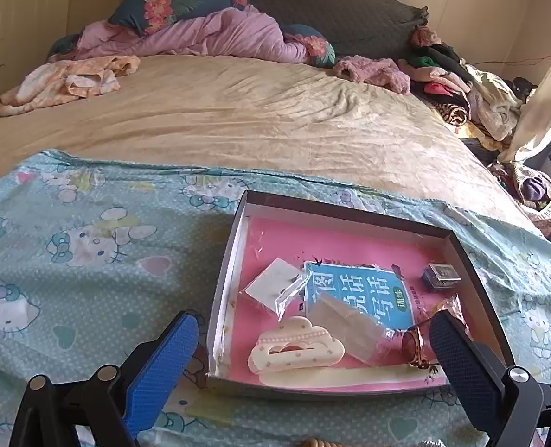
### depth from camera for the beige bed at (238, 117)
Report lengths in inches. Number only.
23.8

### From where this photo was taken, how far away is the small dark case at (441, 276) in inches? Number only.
11.8

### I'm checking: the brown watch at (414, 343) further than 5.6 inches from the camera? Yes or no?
Yes.

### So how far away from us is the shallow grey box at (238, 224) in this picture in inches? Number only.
12.2

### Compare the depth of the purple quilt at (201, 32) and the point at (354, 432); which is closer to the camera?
point at (354, 432)

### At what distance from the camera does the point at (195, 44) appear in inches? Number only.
44.6

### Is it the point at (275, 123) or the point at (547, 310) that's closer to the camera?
point at (547, 310)

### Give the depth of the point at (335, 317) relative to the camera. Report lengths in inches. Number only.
9.7

